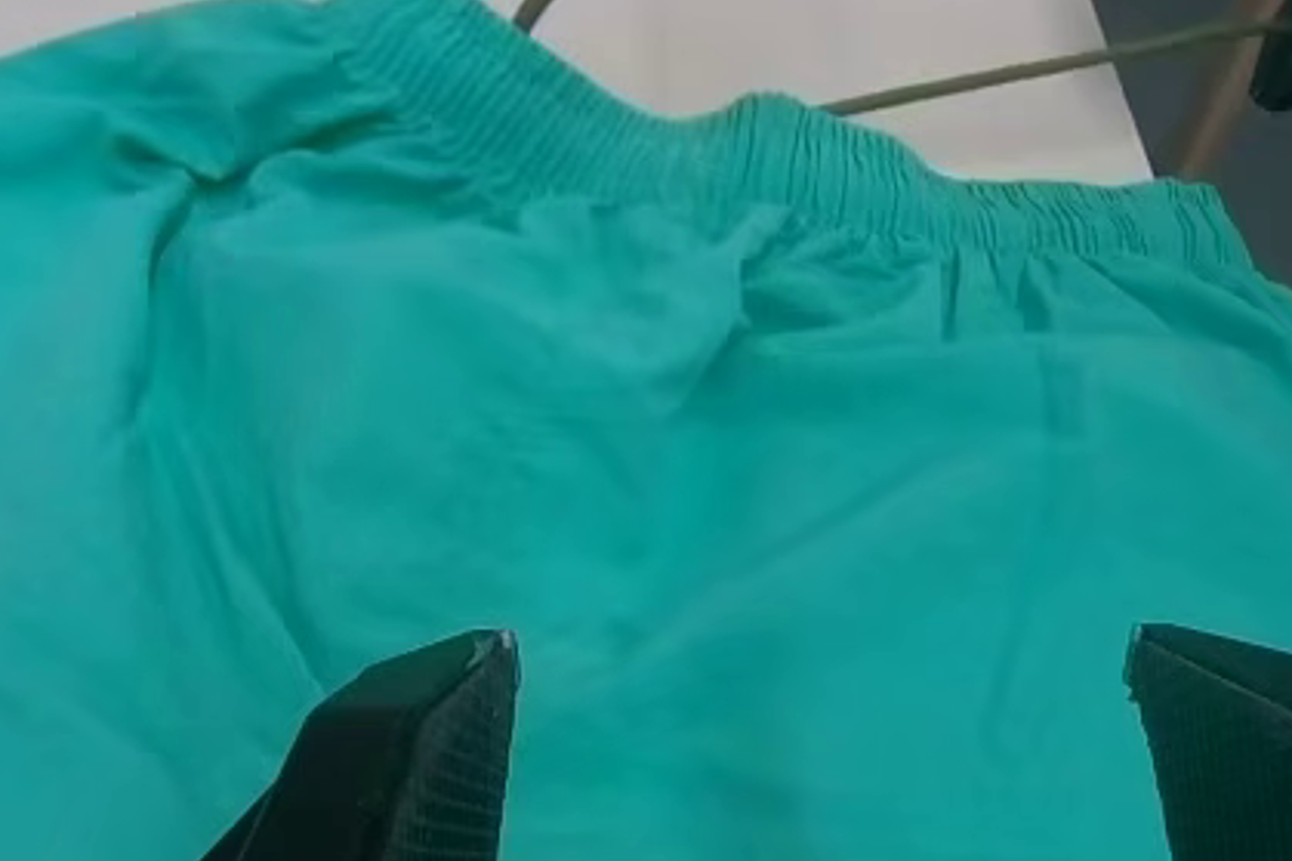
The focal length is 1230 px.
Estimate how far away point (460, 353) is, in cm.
20.7
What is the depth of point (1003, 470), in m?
0.212
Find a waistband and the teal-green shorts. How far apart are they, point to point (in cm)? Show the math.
Waistband: at (519, 115), depth ≈ 25.0 cm
Teal-green shorts: at (223, 353), depth ≈ 20.4 cm
Difference in the image plane ≈ 7.1 cm
Depth difference = 25.0 - 20.4 = 4.6 cm
Straight-line distance = √(difference in the image plane² + depth difference²) = √(7.1² + 4.6²) = 8.5 cm
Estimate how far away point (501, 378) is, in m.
0.206
